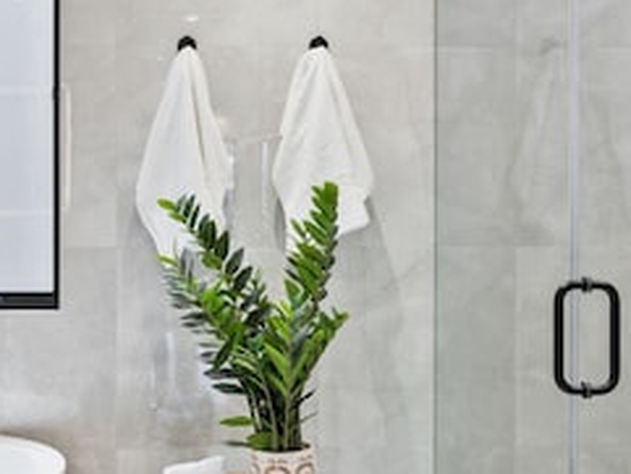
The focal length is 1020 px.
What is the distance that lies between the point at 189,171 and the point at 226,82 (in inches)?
12.1

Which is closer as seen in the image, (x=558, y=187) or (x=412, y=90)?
(x=558, y=187)

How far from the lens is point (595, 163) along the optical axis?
1941mm

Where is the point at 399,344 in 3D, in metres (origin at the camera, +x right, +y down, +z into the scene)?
(0.24, 0.31, 3.05)

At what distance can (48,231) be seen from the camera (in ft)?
9.95

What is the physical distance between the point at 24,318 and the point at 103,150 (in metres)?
0.54

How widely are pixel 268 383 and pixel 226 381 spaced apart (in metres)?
0.49

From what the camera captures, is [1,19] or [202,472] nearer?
[202,472]

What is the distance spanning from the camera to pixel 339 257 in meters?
3.02

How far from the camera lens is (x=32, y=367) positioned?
2.92m

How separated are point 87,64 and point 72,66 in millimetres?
46

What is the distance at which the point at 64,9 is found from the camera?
9.47 ft

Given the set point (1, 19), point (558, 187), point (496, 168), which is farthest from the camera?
point (1, 19)

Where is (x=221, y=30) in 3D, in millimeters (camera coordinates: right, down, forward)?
(-276, -601, 2939)

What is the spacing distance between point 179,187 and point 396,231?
655mm

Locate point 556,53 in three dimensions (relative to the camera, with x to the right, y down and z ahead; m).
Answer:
(0.48, -0.37, 2.13)

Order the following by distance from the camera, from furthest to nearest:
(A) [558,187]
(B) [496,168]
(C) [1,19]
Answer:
1. (C) [1,19]
2. (B) [496,168]
3. (A) [558,187]

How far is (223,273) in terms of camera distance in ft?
8.54

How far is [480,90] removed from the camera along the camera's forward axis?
8.70 feet

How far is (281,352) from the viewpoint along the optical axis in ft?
8.22

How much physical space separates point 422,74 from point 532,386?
1.08m

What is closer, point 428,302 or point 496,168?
point 496,168

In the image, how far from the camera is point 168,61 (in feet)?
9.61
